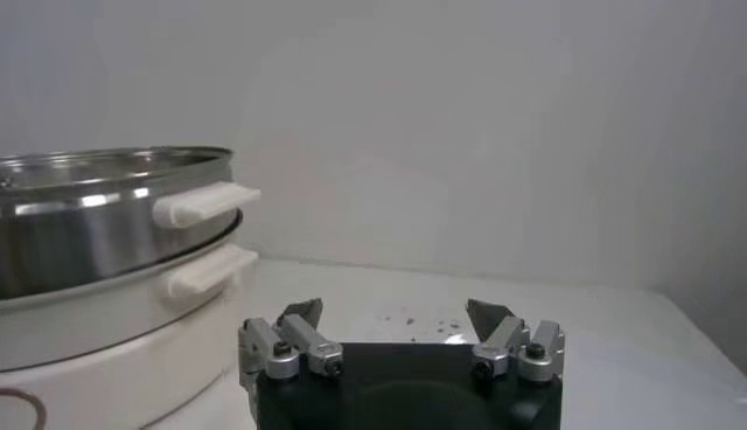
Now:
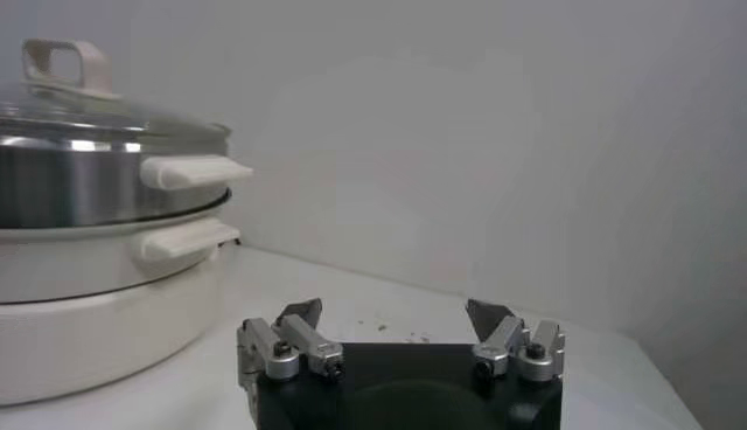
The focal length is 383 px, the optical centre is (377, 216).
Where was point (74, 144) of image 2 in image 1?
[84, 201]
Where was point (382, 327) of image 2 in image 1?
[410, 321]
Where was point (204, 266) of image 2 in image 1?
[230, 290]
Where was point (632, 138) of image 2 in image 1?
[637, 93]
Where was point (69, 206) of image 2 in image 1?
[89, 261]
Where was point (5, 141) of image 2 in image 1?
[17, 211]
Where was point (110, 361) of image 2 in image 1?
[156, 400]
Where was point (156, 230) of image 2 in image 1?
[179, 267]
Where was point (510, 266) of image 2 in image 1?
[529, 240]
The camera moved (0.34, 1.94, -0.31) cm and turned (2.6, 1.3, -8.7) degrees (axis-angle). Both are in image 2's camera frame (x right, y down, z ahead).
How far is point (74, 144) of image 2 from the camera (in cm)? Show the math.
In image 1: (84, 201)
Lens distortion: small
Without the rotation = (84, 201) rotated by (-2.6, -1.3, 8.7) degrees = (75, 173)
Parallax in y = 173 - 144 = 29 px
Pixels from centre = 173 - 216 = -43 px
Depth = (focal length × move down - pixels from centre × move ahead) / parallax = (383 × 1.94 - (-43) × (-0.31)) / 29 = (743.02 - 13.33) / 29 = 729.69 / 29 = 25.2 cm
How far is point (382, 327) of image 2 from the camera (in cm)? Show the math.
In image 1: (410, 321)
Lens distortion: small
Without the rotation = (410, 321) rotated by (-2.6, -1.3, 8.7) degrees = (384, 343)
Parallax in y = 343 - 327 = 16 px
Pixels from centre = 343 - 216 = 127 px
Depth = (focal length × move down - pixels from centre × move ahead) / parallax = (383 × 1.94 - 127 × (-0.31)) / 16 = (743.02 - (-39.37)) / 16 = 782.39 / 16 = 48.9 cm
